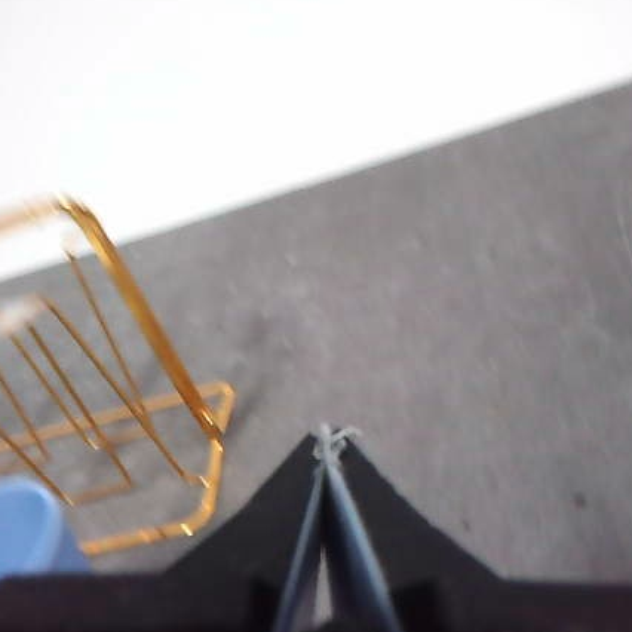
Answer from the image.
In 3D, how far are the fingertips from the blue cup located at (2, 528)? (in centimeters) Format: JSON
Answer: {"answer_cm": 21.4}
